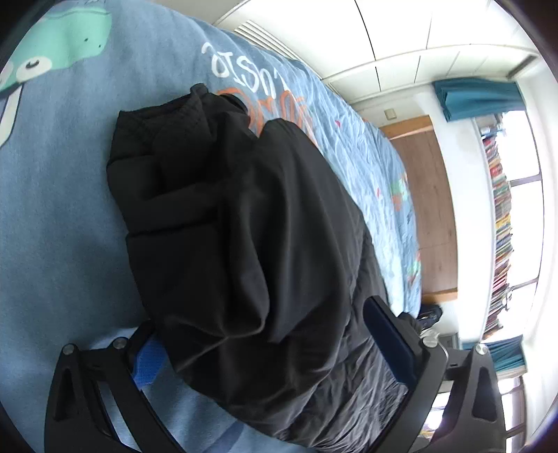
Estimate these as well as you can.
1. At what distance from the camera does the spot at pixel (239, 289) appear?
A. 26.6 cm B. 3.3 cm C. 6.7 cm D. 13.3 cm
C. 6.7 cm
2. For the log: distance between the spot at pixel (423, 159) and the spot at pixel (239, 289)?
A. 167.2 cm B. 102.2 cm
A. 167.2 cm
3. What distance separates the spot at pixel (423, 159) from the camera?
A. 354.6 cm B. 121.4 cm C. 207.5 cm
B. 121.4 cm
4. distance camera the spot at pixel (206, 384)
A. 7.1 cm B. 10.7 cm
A. 7.1 cm
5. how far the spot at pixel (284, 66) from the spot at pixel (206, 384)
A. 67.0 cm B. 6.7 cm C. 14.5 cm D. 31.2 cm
D. 31.2 cm
